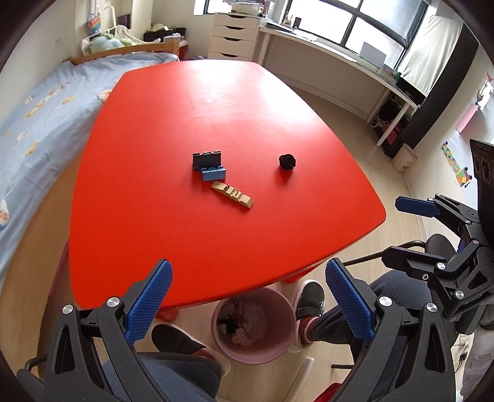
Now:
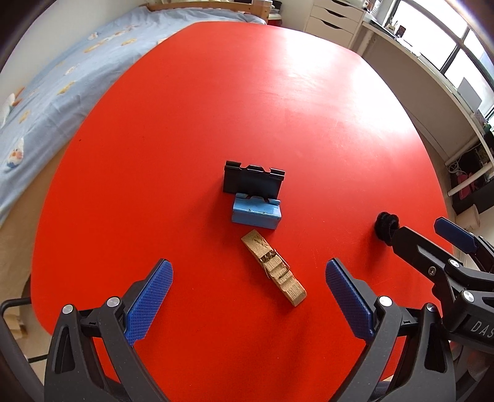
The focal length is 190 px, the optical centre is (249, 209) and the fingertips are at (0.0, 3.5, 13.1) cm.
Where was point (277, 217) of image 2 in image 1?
[224, 170]
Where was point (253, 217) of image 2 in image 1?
[212, 174]
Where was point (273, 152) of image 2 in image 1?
[212, 146]
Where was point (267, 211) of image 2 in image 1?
[218, 170]
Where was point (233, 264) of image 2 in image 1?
[211, 199]
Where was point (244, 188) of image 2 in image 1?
[203, 165]
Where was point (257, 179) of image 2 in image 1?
[208, 157]
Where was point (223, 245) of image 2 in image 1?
[203, 192]
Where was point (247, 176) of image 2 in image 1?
[203, 158]
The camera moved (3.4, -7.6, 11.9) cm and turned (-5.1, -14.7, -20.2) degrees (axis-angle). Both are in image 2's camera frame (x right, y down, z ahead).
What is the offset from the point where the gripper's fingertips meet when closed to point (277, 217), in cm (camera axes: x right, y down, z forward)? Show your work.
Match in image 1: (224, 170)
Lens distortion: small
Corrected for the turn = (224, 170) rotated by (5.1, 14.7, 20.2) degrees = (291, 154)
Disparity in y = 154 - 217 = -63 px
Pixels from centre = 154 - 209 = -55 px
Depth = (focal length · move down - pixels from centre · move ahead) / disparity = (190 · (-7.6) - (-55) · 11.9) / (-63) = (-1444 - (-654.5)) / (-63) = -789.5 / (-63) = 12.5 cm
Right of the camera = (x - centre x) · depth / focal length = (277 - 249) · 12.5 / 190 = 1.8 cm
Down from the camera = (y - centre y) · depth / focal length = (217 - 209) · 12.5 / 190 = 0.5 cm
From the fingertips = (right, down, depth) - fingertips = (1.8, 0.5, 12.5) - (0.0, 3.5, 13.1) = (1.8, -3.0, -0.6) cm
Between the fingers? no
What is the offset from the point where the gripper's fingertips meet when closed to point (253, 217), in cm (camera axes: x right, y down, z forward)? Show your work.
Match in image 1: (212, 174)
Lens distortion: small
Corrected for the turn = (212, 174) rotated by (5.1, 14.7, 20.2) degrees = (278, 155)
Disparity in y = 155 - 217 = -62 px
Pixels from centre = 155 - 209 = -54 px
Depth = (focal length · move down - pixels from centre · move ahead) / disparity = (190 · (-7.6) - (-54) · 11.9) / (-62) = (-1444 - (-642.6)) / (-62) = -801.4 / (-62) = 12.9 cm
Right of the camera = (x - centre x) · depth / focal length = (253 - 249) · 12.9 / 190 = 0.3 cm
Down from the camera = (y - centre y) · depth / focal length = (217 - 209) · 12.9 / 190 = 0.5 cm
From the fingertips = (right, down, depth) - fingertips = (0.3, 0.5, 12.9) - (0.0, 3.5, 13.1) = (0.3, -3.0, -0.2) cm
Between the fingers? no
